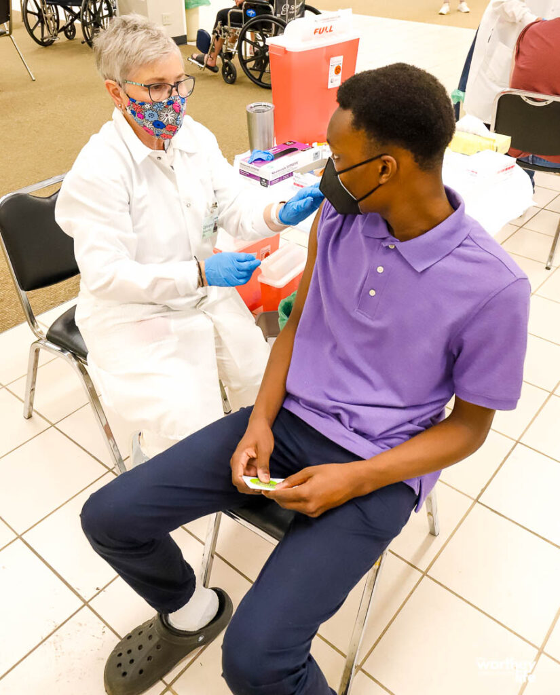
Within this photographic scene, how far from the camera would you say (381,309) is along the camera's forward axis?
3.47ft

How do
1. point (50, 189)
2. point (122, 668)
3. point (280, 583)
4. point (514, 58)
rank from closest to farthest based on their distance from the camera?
point (280, 583), point (122, 668), point (514, 58), point (50, 189)

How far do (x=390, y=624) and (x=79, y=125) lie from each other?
4.44m

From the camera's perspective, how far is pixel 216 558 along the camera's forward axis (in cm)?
162

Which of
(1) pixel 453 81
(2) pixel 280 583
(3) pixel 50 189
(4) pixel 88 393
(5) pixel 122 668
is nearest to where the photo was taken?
(2) pixel 280 583

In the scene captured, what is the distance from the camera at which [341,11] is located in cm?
207

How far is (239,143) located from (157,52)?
303 centimetres

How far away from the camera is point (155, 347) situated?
149 cm

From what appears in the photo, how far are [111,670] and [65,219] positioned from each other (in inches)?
43.6

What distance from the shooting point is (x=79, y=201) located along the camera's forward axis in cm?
136

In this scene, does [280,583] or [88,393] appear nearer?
[280,583]

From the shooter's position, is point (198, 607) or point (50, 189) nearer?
point (198, 607)

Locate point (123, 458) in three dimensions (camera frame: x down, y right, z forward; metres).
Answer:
(0.38, -0.54, 1.88)

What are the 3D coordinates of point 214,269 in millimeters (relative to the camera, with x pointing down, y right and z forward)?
(-202, -169, 1423)

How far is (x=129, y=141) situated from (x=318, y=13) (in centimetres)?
503

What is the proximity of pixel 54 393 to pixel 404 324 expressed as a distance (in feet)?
5.22

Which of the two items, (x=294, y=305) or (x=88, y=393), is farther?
(x=88, y=393)

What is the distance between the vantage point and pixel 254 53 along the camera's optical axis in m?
5.47

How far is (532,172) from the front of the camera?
3.28 meters

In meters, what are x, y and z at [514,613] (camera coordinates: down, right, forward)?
(0.72, 0.63, 1.47)

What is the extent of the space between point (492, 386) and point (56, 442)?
1.55 metres

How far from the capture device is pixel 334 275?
3.74 ft

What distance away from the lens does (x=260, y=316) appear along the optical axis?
1957 mm
